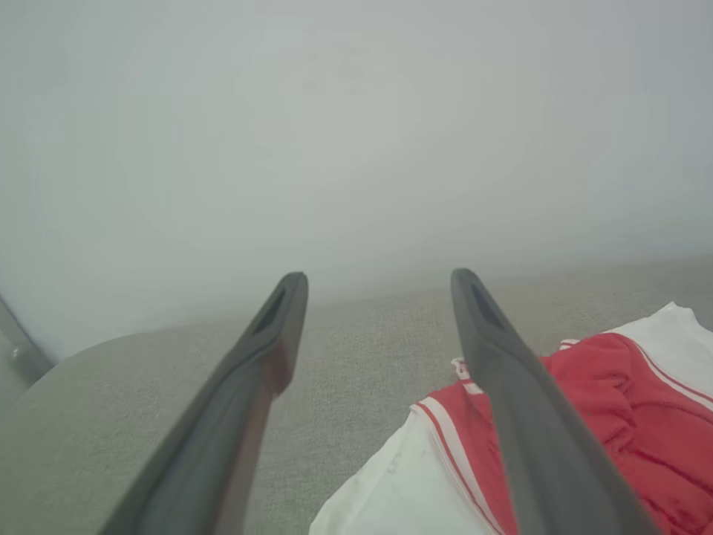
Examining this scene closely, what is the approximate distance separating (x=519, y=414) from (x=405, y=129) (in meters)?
0.510

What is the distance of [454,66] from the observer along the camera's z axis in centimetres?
47.5

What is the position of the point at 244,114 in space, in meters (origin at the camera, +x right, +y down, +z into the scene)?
(-0.156, -0.215, 0.518)

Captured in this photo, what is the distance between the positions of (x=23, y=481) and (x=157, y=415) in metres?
0.107

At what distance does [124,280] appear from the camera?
0.655 metres

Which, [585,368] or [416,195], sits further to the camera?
[416,195]

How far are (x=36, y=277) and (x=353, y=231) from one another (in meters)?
0.552

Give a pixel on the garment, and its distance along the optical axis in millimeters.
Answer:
[664,417], 219 millimeters

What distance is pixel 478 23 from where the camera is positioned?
44.9cm

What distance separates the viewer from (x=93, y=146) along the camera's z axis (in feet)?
1.791

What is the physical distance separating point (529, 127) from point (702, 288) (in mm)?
307

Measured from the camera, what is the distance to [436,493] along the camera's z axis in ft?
0.750

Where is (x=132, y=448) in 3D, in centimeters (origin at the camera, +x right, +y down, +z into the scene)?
(-18.1, 14.7, 31.0)

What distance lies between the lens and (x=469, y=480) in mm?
229

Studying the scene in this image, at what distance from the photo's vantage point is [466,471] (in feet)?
0.763

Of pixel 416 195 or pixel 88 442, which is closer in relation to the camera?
pixel 88 442

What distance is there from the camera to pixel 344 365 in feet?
1.146

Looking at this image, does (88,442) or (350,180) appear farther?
(350,180)
